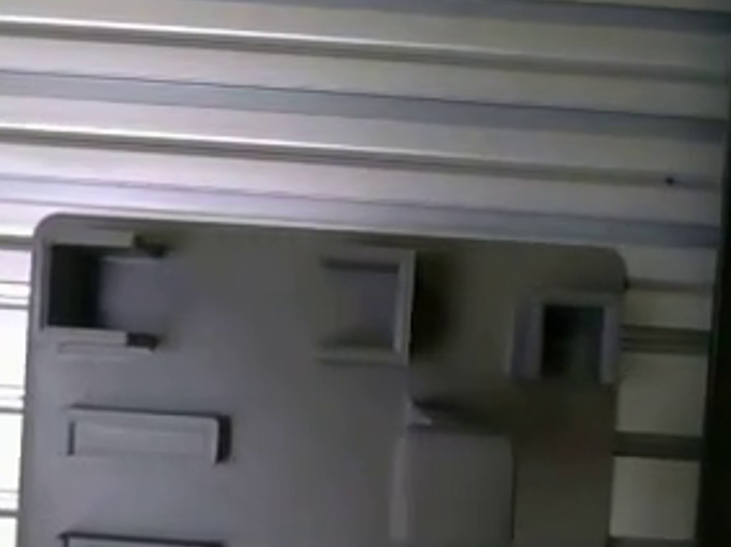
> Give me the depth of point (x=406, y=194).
roughly 38 cm
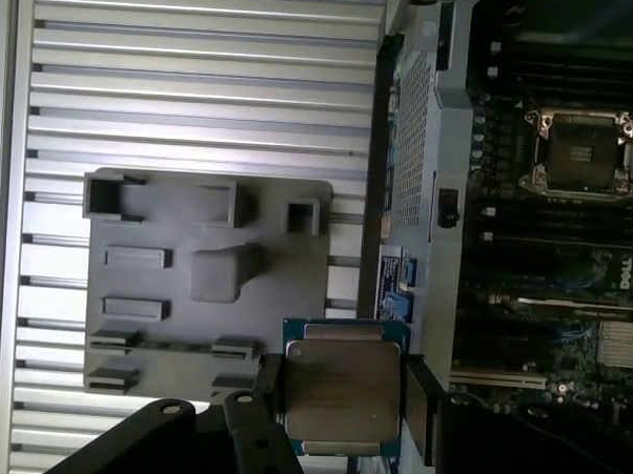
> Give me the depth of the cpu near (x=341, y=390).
roughly 15 cm
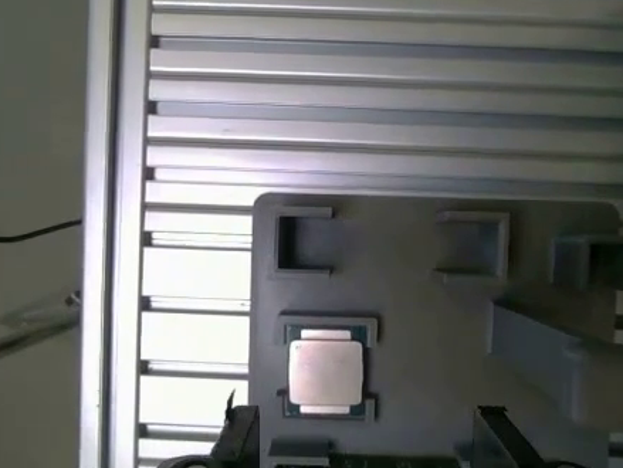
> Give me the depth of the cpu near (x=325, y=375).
roughly 32 cm
